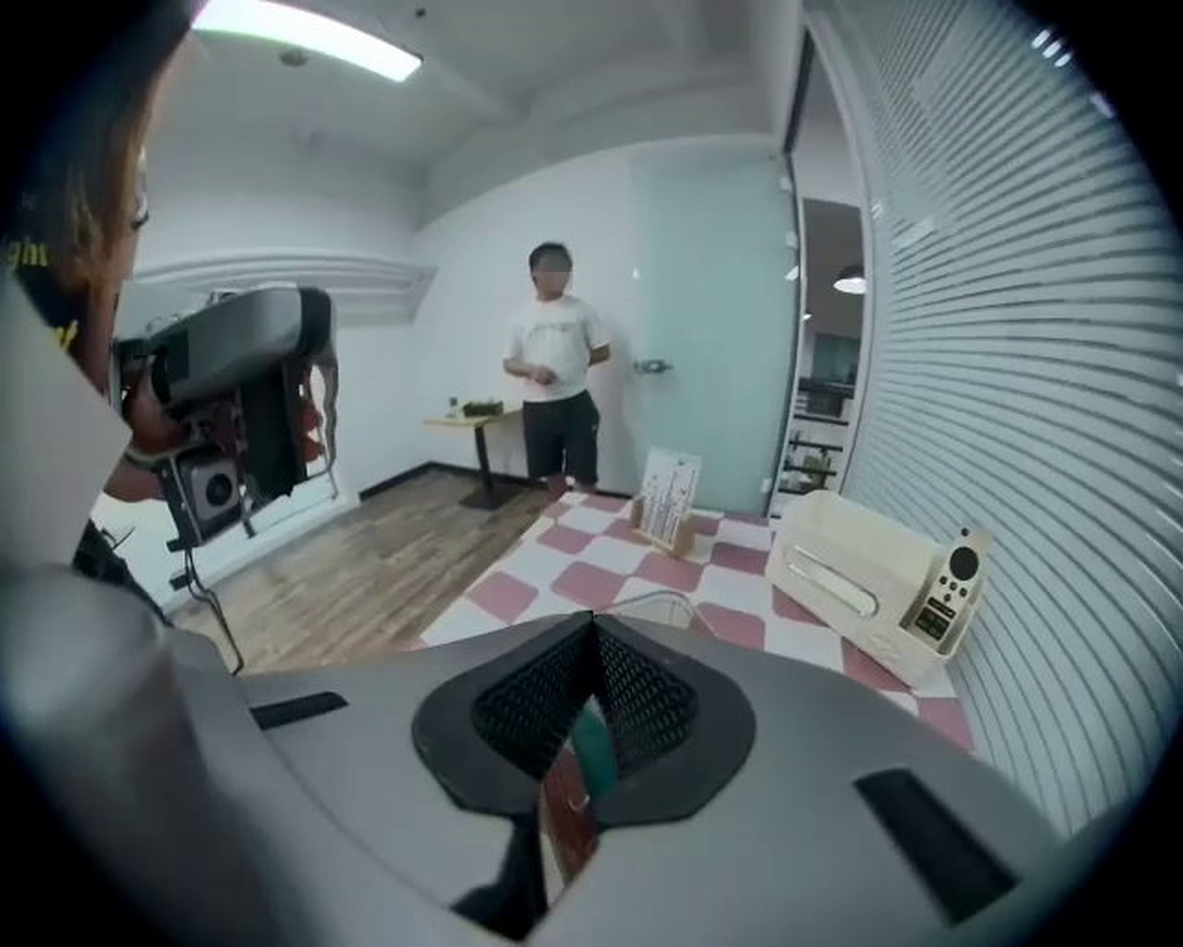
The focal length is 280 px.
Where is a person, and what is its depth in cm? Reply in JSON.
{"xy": [553, 352], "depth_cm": 130.4}
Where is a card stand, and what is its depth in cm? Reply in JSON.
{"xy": [664, 494], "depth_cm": 41.7}
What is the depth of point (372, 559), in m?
1.364
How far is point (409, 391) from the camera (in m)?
2.434
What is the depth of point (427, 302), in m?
2.123
